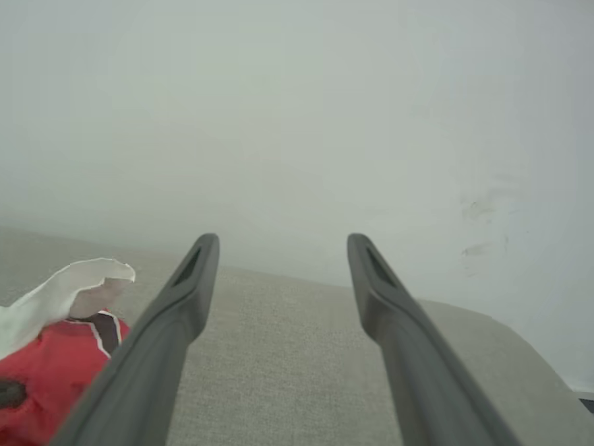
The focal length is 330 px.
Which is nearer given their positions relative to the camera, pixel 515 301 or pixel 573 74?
pixel 573 74

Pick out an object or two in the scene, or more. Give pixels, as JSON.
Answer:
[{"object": "black lettering", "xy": [106, 327]}]

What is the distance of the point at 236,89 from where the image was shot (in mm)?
539

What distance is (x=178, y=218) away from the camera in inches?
24.44

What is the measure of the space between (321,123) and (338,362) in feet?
1.29

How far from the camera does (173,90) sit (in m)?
0.54

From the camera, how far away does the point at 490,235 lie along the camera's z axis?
2.055 ft

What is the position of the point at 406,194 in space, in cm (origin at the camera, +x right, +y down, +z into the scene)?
(19.9, -5.2, 60.0)

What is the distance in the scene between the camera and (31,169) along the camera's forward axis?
0.59 meters

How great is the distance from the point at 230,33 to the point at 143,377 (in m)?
0.56

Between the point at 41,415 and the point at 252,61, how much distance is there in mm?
524

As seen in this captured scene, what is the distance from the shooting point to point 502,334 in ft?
1.44

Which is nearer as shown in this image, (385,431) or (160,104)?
(385,431)

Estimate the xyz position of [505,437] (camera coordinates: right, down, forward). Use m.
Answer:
(0.035, 0.036, 0.053)

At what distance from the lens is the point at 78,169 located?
0.59m

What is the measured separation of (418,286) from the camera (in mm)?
664

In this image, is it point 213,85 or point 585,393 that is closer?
point 213,85

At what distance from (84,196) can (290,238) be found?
1.359 feet
